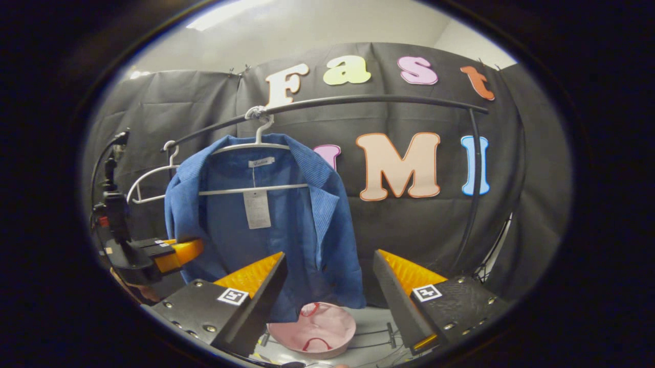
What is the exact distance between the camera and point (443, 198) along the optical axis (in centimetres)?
57.9

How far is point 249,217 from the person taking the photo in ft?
0.981

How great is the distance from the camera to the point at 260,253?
1.032 ft

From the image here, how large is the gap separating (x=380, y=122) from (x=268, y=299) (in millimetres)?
706

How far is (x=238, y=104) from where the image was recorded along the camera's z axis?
2.553 ft

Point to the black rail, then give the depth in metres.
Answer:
[368, 99], 0.267 metres

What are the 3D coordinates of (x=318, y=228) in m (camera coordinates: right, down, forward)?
(-0.019, 0.084, 0.295)

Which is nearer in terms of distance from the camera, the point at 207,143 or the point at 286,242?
the point at 286,242

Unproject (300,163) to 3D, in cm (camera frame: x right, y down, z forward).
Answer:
(-5.8, -5.6, 32.4)

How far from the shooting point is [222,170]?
0.256m

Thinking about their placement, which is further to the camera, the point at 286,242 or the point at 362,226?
the point at 362,226

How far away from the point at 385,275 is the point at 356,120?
669mm

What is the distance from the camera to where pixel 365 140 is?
0.622 metres

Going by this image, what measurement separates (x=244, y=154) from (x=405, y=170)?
0.573 m

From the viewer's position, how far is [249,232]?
30.3 cm

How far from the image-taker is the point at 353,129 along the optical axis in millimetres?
641

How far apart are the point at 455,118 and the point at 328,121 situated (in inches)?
23.19

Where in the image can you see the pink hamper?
(313, 329)

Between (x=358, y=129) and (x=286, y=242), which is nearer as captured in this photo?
(x=286, y=242)
